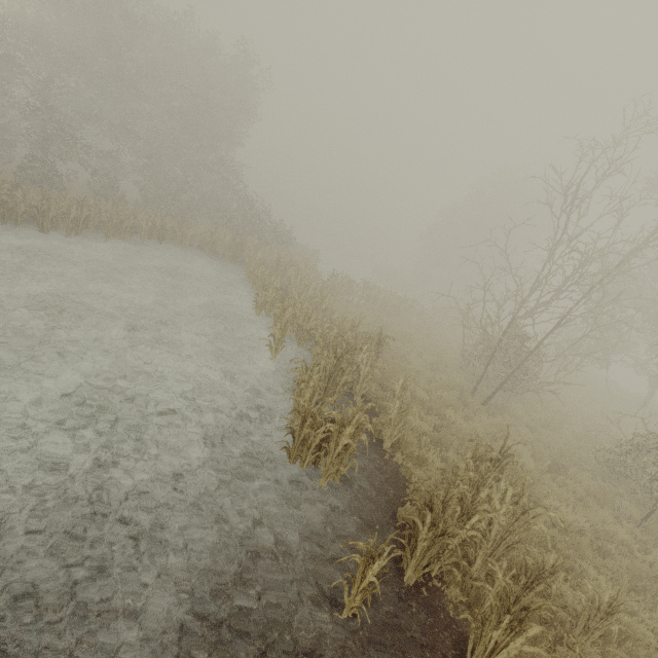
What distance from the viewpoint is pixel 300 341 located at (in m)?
12.5

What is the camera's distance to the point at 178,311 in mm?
12141

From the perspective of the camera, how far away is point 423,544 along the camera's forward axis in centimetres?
452

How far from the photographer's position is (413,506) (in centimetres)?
612

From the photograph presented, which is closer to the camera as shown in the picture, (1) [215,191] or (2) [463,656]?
(2) [463,656]

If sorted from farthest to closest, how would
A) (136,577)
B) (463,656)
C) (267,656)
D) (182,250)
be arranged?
1. (182,250)
2. (463,656)
3. (136,577)
4. (267,656)

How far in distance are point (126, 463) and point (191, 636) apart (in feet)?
9.34

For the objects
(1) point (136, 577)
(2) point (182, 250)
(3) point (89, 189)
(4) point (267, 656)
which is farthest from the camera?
(3) point (89, 189)

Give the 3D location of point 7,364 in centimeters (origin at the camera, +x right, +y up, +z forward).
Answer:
(-657, -72, 672)

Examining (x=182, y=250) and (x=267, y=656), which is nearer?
(x=267, y=656)

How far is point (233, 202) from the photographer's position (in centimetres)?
2973

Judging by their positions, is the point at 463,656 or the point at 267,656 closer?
the point at 267,656

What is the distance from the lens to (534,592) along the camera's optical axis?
14.6 feet

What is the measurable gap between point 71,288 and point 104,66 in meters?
20.9

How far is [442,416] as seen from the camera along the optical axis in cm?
1080

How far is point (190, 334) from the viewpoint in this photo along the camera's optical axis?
10.7 metres

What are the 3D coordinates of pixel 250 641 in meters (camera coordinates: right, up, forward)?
(-0.90, -3.59, 3.78)

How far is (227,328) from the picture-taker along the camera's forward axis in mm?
12148

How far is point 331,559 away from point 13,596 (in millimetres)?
3773

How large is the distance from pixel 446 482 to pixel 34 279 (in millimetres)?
13400

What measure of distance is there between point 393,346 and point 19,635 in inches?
530
